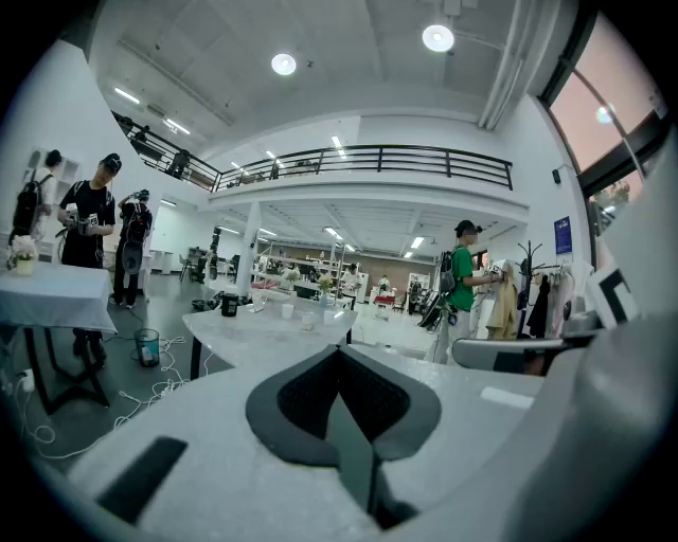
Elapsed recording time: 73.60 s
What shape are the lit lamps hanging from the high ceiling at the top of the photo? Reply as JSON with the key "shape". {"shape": "round"}
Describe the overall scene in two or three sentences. This is a fisheye view of a large, bright indoor space with white walls, a high ceiling and an upper level behind a black railing. Several people are standing around, some on the left near a cloth-covered table and one on the right by a rack of clothes. White tables fill the middle and foreground, with dark gripper fingers at the bottom of the view.
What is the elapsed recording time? The elapsed recording time is 73.60 s.
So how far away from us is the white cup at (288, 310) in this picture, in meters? 0.93 meters
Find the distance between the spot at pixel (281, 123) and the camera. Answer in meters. 3.36 meters
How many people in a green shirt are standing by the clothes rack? Just one
